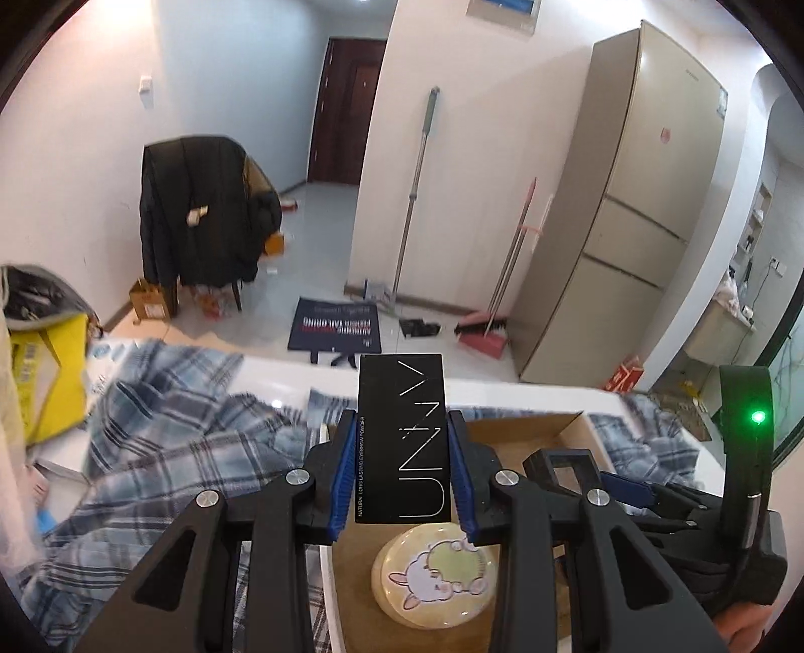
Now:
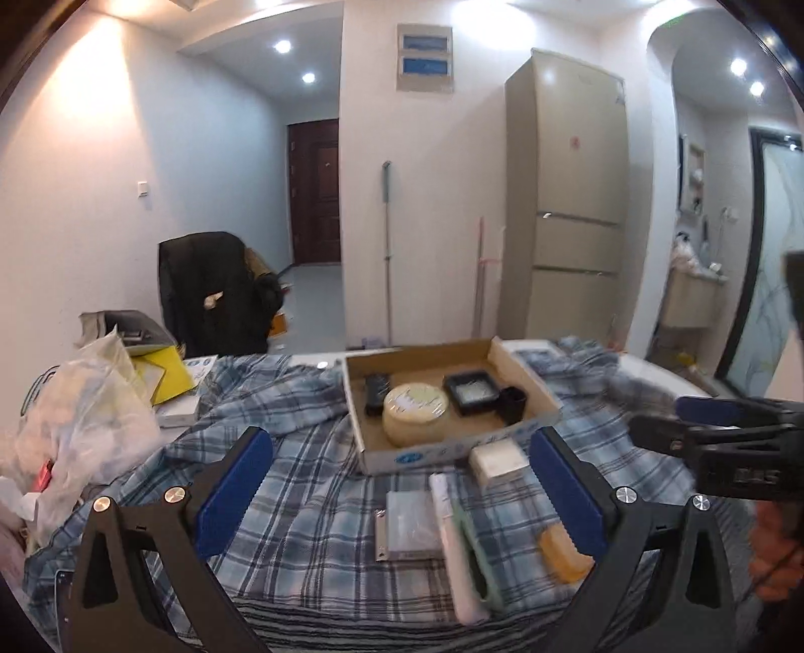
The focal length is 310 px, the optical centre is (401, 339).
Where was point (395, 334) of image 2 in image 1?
[402, 282]
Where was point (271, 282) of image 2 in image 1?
[269, 201]
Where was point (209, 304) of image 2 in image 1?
[192, 220]
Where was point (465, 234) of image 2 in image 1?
[508, 191]
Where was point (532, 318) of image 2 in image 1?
[563, 309]
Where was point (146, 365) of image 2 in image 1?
[45, 350]
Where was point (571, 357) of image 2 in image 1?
[650, 445]
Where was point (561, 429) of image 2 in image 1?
hidden
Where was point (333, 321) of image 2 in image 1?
[336, 251]
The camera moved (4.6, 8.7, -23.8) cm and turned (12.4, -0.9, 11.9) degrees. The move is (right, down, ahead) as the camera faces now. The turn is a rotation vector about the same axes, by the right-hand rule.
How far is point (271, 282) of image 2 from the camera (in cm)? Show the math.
In image 1: (269, 201)
Lens distortion: too large to triangulate
Depth ≈ 138.4 cm
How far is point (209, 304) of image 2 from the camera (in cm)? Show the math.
In image 1: (192, 220)
Lens distortion: too large to triangulate
Depth ≈ 124.9 cm
